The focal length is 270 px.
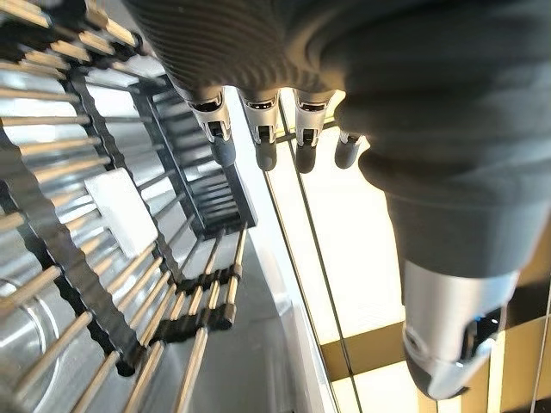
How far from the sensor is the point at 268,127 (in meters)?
0.154

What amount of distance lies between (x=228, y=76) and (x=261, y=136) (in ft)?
0.247

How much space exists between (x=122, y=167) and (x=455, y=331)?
0.219 meters

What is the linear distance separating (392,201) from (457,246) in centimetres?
1.5

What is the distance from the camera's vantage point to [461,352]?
63mm

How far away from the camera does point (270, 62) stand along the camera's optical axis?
7.4 cm

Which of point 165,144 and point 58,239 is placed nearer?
point 58,239

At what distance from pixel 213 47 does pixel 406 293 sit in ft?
0.262

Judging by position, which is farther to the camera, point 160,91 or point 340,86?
point 160,91

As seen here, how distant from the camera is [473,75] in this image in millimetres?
40

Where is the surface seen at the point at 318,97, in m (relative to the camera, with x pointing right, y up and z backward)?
(0.016, 0.053, -0.115)

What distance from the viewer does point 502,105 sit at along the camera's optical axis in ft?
0.131

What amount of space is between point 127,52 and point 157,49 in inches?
4.94

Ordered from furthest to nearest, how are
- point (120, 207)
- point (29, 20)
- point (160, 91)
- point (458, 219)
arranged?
point (160, 91), point (120, 207), point (29, 20), point (458, 219)

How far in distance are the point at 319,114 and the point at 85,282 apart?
0.493ft

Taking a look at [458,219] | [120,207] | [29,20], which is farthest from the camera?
[120,207]

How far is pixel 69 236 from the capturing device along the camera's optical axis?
5.63 inches

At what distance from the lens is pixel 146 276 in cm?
20.3

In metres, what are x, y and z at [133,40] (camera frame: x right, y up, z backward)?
(-0.087, 0.107, -0.162)

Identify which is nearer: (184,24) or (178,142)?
(184,24)

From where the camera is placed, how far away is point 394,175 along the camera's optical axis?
2.20 inches

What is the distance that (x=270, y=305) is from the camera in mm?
407

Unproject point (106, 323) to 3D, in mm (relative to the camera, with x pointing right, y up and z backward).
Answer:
(-96, -57, -151)
